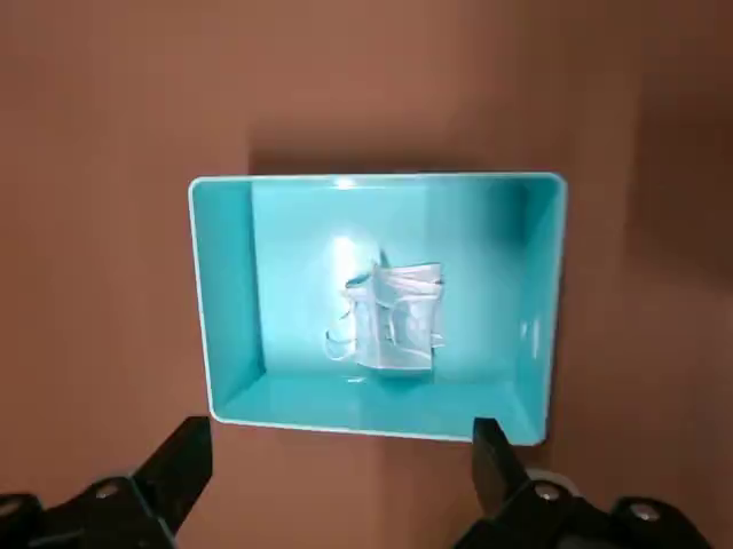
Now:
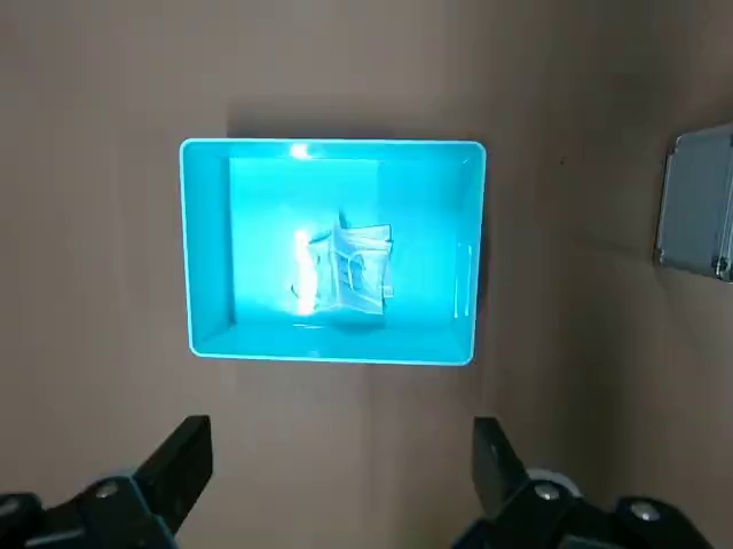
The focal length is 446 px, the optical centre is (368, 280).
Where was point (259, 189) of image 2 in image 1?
[287, 222]
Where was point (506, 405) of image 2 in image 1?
[583, 474]
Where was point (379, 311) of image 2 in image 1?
[427, 365]
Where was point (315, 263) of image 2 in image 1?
[353, 308]
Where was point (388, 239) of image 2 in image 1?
[438, 281]
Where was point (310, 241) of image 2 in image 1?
[347, 283]
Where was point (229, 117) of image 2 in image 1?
[251, 140]
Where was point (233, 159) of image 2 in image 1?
[256, 189]
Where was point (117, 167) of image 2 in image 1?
[133, 200]
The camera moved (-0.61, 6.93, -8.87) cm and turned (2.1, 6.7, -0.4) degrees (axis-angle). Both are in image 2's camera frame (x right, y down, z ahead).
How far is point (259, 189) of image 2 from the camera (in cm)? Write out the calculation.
In image 1: (287, 222)
Lens distortion: small
Without the rotation = (287, 222) rotated by (-2.1, -6.7, 0.4) degrees = (233, 236)
Disparity in y = 236 - 189 = 47 px
Pixels from centre = 236 - 280 = -44 px
Depth = (focal length * move down - pixels from centre * move ahead) / disparity = (446 * 6.93 - (-44) * (-8.87)) / 47 = (3090.78 - 390.28) / 47 = 2700.5 / 47 = 57.5 cm
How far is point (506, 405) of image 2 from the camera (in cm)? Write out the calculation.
In image 1: (583, 474)
Lens distortion: small
Without the rotation = (583, 474) rotated by (-2.1, -6.7, 0.4) degrees = (523, 485)
Disparity in y = 485 - 405 = 80 px
Pixels from centre = 485 - 280 = 205 px
Depth = (focal length * move down - pixels from centre * move ahead) / disparity = (446 * 6.93 - 205 * (-8.87)) / 80 = (3090.78 - (-1818.35)) / 80 = 4909.13 / 80 = 61.4 cm
